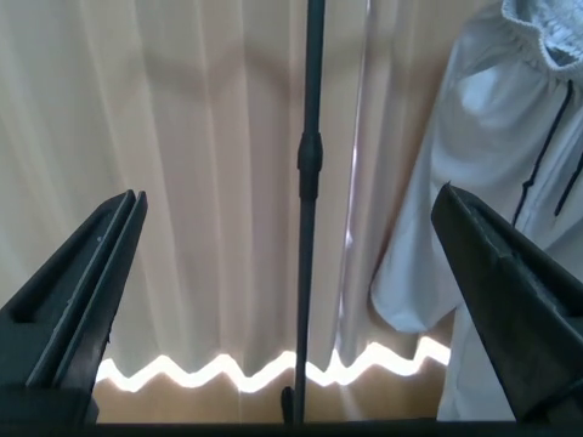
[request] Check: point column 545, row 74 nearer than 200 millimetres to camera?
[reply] no
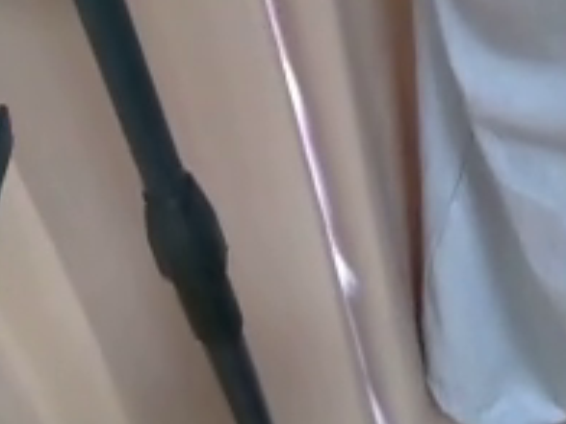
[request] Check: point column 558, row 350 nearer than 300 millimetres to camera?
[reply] no
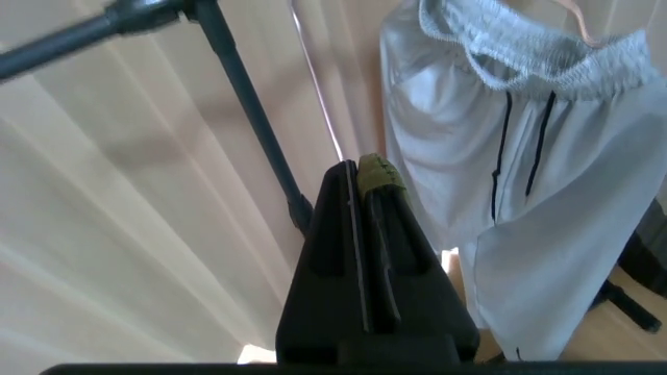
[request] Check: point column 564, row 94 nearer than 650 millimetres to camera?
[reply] yes
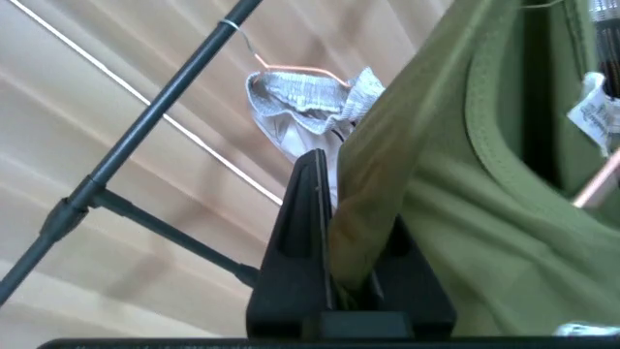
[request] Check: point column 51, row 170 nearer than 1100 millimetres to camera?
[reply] yes
